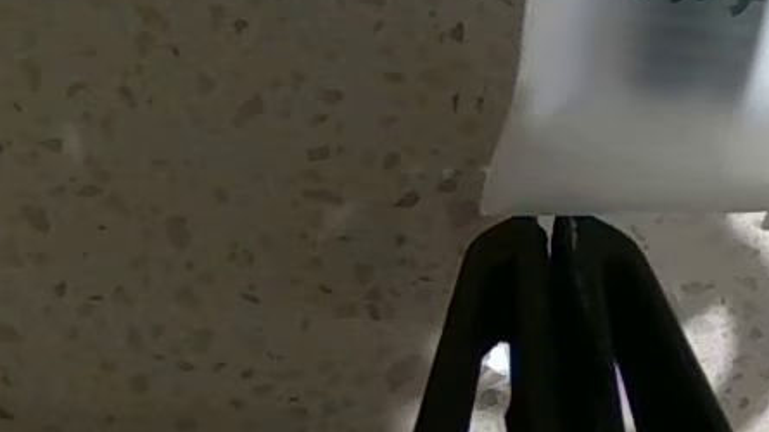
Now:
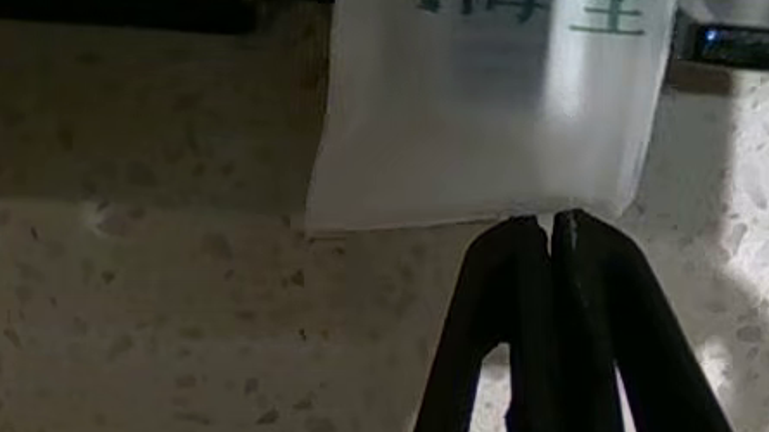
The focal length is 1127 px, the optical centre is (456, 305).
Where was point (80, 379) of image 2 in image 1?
[201, 148]
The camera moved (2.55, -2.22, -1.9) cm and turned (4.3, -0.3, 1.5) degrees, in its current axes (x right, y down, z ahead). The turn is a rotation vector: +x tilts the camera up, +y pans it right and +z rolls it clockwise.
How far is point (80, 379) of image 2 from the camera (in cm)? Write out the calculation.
Match in image 1: (201, 148)
Lens distortion: small
Corrected for the turn = (201, 148) rotated by (-4.3, 0.3, -1.5) degrees = (206, 240)
Shift in y = 240 − 379 = -139 px
Pixels from centre = 240 − 305 = -65 px
Depth = (focal length × move down − pixels from centre × move ahead) ÷ shift = (1127 × (-2.22) − (-65) × (-1.9)) ÷ (-139) = (-2501.94 − 123.5) ÷ (-139) = -2625.44 ÷ (-139) = 18.9 cm
